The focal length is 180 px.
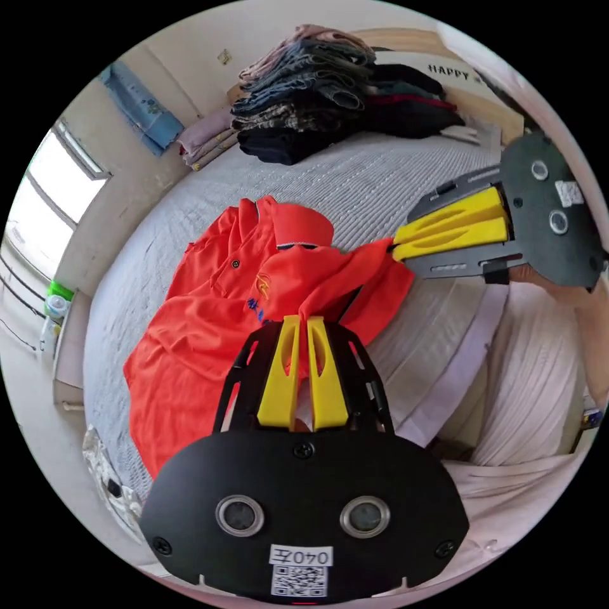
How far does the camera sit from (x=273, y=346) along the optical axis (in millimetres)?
95

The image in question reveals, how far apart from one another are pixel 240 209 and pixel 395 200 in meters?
0.31

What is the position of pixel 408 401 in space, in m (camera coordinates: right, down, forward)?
(0.111, 0.102, 0.165)

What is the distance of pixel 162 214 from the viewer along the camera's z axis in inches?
35.24

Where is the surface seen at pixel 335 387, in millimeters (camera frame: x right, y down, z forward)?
(12, 34, 74)

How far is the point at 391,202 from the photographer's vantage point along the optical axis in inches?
10.76

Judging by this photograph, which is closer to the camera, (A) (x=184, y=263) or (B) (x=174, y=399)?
(B) (x=174, y=399)

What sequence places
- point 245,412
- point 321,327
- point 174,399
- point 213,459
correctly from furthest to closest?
point 174,399 → point 321,327 → point 245,412 → point 213,459

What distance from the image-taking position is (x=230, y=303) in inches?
10.07

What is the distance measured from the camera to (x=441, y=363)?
6.65 inches

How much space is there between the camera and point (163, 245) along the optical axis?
0.58 meters

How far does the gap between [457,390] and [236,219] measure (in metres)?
0.49

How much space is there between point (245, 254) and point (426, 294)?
274mm

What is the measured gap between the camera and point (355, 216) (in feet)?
0.93

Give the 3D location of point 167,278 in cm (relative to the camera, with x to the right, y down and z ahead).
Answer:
(-42.6, -9.5, 43.5)

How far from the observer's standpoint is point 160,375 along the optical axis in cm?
25.9

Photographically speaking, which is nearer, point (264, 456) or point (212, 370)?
point (264, 456)

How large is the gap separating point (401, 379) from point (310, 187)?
428 millimetres

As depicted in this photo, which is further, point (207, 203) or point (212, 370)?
point (207, 203)

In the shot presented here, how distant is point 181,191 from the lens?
0.96 m

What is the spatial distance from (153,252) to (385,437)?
974mm

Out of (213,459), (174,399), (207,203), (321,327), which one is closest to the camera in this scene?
(213,459)

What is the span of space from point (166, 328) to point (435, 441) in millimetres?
471
